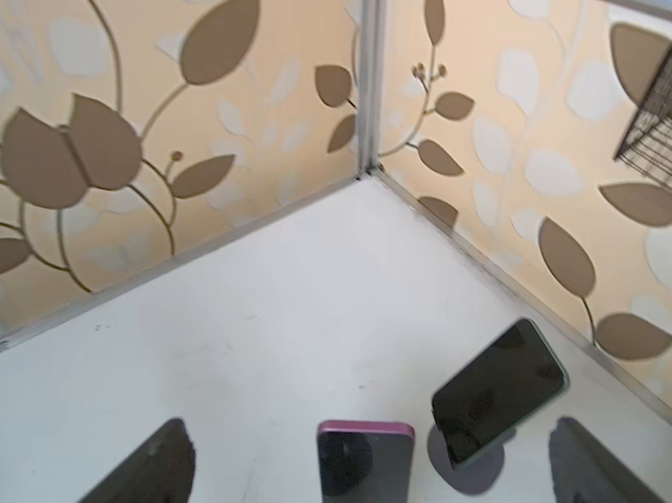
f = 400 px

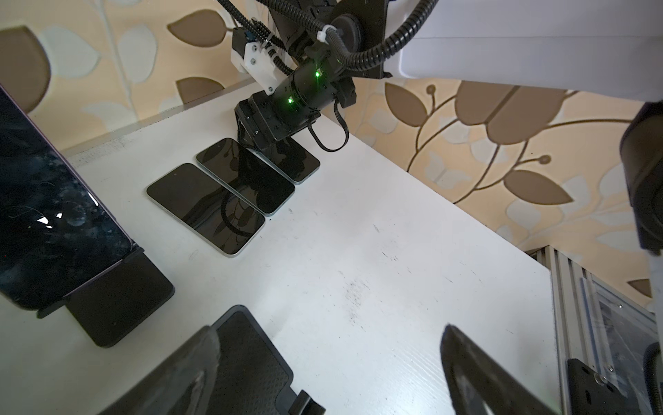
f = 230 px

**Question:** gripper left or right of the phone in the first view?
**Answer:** Left

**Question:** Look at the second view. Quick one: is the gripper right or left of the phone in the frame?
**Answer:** Right

